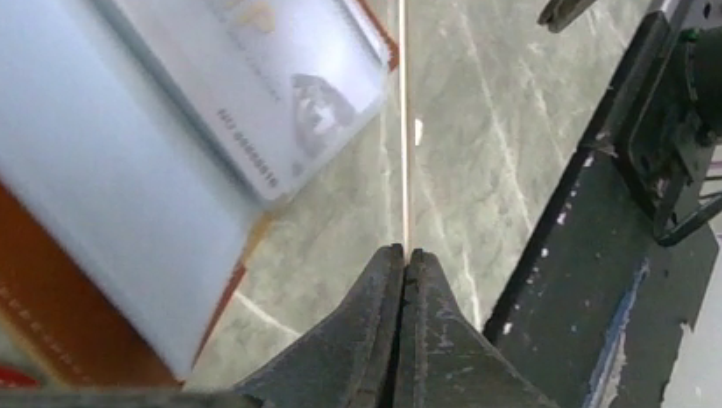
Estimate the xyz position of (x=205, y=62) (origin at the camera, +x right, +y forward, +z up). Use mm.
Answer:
(-39, 197, 36)

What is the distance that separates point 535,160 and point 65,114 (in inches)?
8.11

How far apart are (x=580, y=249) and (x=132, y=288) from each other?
8.89 inches

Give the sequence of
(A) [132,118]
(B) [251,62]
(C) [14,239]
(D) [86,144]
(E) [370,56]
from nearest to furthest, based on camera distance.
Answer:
(C) [14,239], (D) [86,144], (A) [132,118], (B) [251,62], (E) [370,56]

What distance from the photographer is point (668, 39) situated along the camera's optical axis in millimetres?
405

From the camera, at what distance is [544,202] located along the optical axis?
316 mm

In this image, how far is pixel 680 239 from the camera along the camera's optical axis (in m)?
0.38

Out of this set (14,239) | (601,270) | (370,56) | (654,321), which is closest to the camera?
(14,239)

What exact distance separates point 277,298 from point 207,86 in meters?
0.06

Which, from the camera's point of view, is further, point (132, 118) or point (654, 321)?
point (654, 321)

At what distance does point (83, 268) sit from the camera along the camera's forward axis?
0.479 ft

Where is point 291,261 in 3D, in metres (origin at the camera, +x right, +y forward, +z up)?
(-0.019, 0.226, -0.017)

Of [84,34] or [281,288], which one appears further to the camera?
[281,288]

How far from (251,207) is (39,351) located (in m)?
0.07

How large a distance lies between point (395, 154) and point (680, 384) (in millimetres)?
219

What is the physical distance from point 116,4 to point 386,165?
104 mm

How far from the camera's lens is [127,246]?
156 mm

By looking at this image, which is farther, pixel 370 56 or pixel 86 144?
pixel 370 56

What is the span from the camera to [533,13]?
0.33 meters

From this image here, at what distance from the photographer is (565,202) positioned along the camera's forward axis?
0.33 m

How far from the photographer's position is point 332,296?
0.23 m

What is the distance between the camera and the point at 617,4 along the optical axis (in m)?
0.38

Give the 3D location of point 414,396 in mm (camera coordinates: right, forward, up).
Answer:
(6, 79, -20)
